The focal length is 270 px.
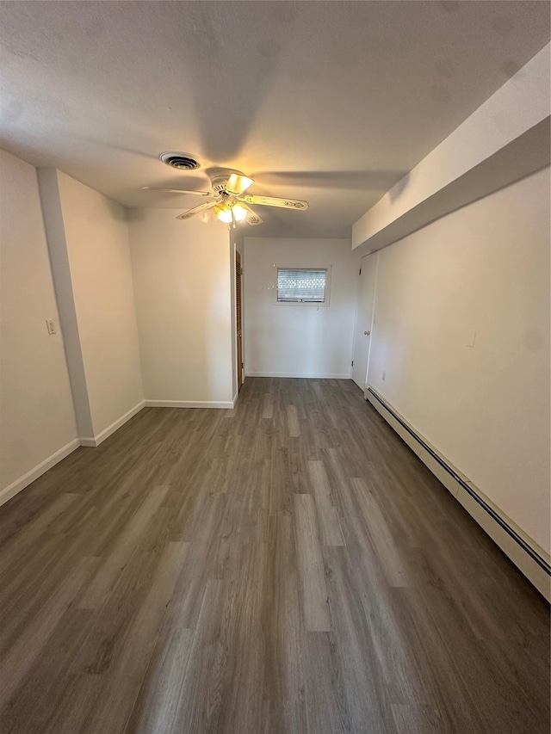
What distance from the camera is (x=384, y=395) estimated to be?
11.0ft

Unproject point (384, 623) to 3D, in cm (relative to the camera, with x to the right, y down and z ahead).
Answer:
(50, 117, 123)

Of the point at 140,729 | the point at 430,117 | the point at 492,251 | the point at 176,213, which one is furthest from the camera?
the point at 176,213

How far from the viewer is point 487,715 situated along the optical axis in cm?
95

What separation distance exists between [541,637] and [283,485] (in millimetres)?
1477

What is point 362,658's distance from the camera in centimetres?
110

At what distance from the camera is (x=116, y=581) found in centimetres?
139

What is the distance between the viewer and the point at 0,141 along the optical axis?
170cm

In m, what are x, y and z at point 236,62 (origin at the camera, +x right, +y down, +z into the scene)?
(-0.16, -1.26, 1.11)

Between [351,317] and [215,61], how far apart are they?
3893mm

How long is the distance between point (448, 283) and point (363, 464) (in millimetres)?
1667

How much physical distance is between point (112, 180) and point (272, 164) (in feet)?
4.53

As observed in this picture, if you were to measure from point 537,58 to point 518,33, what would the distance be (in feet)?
0.55

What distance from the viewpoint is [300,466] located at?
2.36 metres

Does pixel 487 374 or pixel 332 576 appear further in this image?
pixel 487 374

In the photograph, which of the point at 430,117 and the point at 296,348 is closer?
the point at 430,117

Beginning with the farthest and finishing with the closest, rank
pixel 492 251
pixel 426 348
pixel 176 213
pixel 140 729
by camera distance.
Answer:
pixel 176 213 → pixel 426 348 → pixel 492 251 → pixel 140 729

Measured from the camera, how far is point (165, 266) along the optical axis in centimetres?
313

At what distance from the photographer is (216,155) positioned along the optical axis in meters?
1.80

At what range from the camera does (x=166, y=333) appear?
10.9 ft

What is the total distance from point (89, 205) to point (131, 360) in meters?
1.61

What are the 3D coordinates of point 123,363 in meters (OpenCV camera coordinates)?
(-1.74, -0.04, 3.07)

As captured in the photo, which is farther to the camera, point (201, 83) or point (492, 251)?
point (492, 251)
